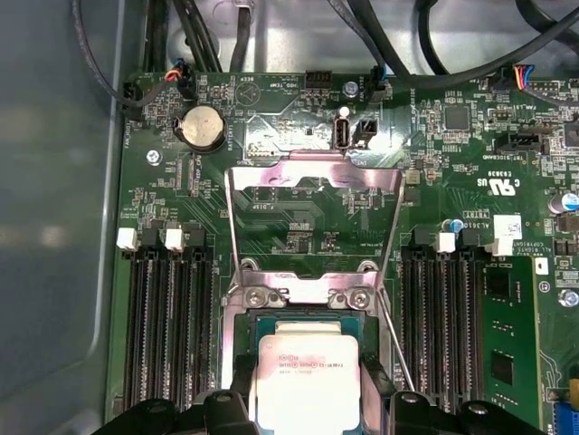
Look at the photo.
the point at (534, 344) range from camera: 13.1 cm.
nearer of the point at (475, 419) and the point at (42, 400): The point at (475, 419).
range to the point at (317, 38): 19.4 cm.
depth at the point at (283, 145): 17.3 cm.
the point at (42, 400) → the point at (374, 362) length: 12.3 cm.
distance from the point at (317, 38) to the point at (109, 63): 10.6 cm.
the point at (374, 362) distance from lens: 14.6 cm.
